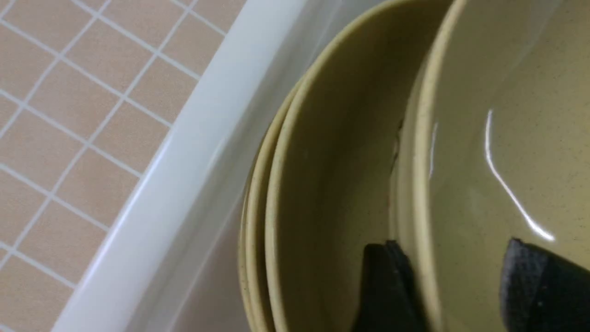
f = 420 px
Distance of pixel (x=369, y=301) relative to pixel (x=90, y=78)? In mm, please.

around 292 mm

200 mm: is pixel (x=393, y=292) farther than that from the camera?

no

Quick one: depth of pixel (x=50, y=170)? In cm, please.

around 29.3 cm

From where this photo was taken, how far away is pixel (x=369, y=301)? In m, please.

around 0.092 m

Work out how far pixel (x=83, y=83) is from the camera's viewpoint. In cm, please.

around 30.8 cm

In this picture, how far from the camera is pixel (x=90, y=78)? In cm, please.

around 31.0 cm

